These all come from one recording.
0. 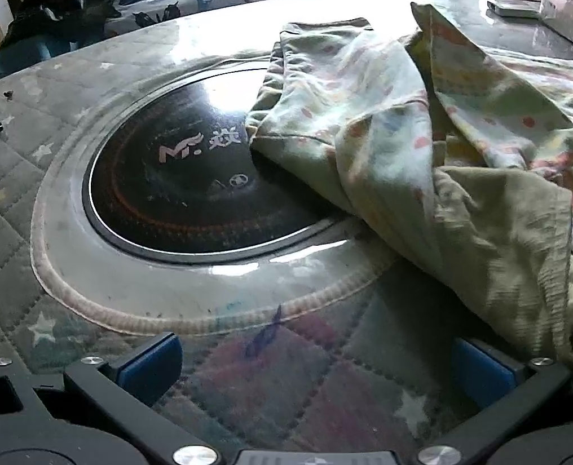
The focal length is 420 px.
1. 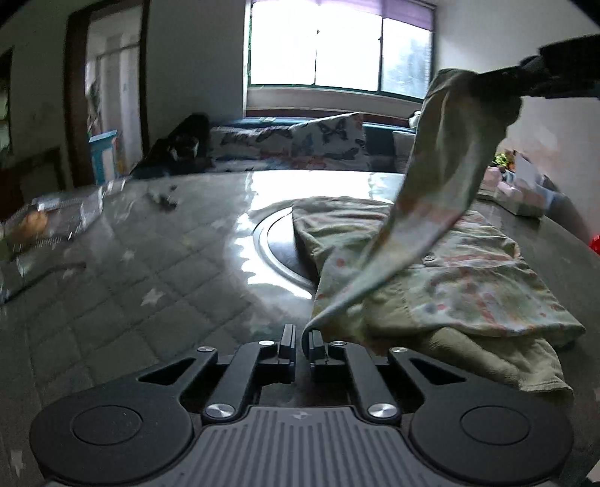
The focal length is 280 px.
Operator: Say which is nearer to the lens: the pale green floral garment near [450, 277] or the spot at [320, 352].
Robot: the spot at [320, 352]
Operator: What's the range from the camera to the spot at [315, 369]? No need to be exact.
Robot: 101 millimeters
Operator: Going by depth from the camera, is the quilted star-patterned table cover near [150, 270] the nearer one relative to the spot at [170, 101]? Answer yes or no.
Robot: yes
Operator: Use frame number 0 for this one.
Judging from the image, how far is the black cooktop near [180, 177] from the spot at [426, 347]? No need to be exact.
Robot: 198 millimeters
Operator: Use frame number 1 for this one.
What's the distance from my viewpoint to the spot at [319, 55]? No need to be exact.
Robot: 2289 millimeters
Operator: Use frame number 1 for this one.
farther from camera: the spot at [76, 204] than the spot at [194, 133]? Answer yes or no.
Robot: no
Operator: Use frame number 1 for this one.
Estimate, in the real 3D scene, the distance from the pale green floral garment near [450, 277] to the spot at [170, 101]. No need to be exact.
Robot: 2251 millimeters
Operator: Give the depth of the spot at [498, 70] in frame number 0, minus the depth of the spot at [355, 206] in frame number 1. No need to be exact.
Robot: -157 millimeters
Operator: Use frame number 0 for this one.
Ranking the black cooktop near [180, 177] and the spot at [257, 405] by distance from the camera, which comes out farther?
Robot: the black cooktop near [180, 177]
